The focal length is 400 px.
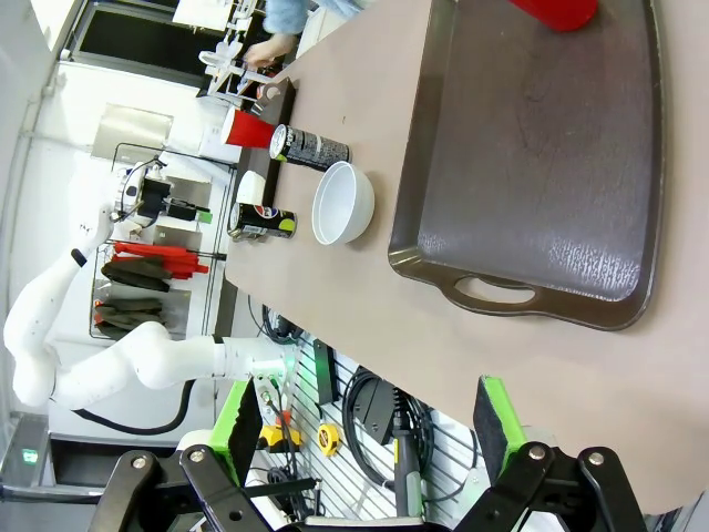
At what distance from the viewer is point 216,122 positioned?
12.377ft

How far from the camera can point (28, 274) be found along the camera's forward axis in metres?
3.027

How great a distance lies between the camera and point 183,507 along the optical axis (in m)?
0.091

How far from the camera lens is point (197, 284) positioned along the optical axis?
3.989 meters

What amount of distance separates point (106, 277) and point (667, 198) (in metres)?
4.201

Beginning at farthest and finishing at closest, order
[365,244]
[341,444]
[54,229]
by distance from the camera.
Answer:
[54,229], [341,444], [365,244]

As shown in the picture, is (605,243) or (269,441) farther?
(269,441)

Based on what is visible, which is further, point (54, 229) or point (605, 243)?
point (54, 229)

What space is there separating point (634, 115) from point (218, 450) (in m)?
0.330

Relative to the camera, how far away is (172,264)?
3.754 m

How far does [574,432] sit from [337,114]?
1.971 ft

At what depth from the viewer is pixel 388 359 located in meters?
0.466

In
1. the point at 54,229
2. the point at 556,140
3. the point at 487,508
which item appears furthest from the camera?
the point at 54,229

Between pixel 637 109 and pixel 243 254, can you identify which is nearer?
pixel 637 109

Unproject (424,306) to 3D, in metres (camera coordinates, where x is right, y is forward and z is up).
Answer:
(0.069, 0.425, -0.034)

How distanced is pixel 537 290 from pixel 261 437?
2.719ft

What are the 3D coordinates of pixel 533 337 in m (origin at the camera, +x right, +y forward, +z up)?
(0.143, 0.309, -0.052)

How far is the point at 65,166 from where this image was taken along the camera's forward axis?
10.050 ft

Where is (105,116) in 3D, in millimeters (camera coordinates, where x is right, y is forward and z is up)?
(-2488, 3176, 1545)

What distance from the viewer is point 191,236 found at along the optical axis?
12.782ft

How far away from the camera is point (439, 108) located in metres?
0.433

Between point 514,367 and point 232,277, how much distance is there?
2.966ft

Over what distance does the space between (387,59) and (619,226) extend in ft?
1.445
